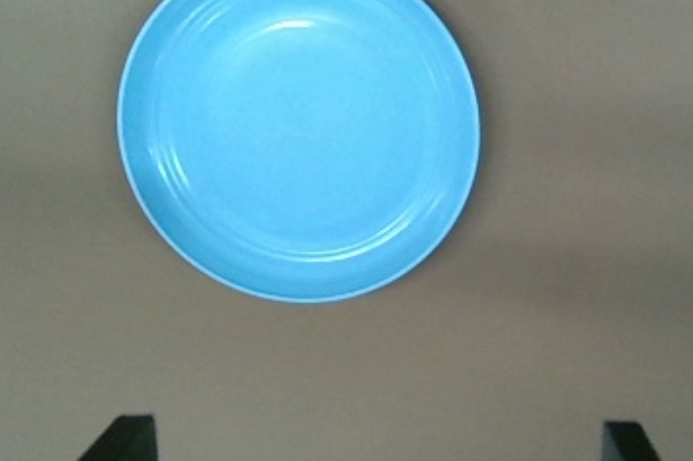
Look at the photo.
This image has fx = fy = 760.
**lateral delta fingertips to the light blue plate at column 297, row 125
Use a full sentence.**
Measured left/right from the fingertips, the light blue plate at column 297, row 125 sits 6.6 centimeters to the left.

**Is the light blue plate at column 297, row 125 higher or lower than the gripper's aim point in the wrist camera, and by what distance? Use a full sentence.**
In the gripper's own frame, the light blue plate at column 297, row 125's up/down displacement from the approach line is 4.9 centimeters up.

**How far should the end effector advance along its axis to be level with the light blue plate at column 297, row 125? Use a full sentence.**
In the gripper's forward direction, the gap from the tips to the light blue plate at column 297, row 125 measures 27.8 centimeters.

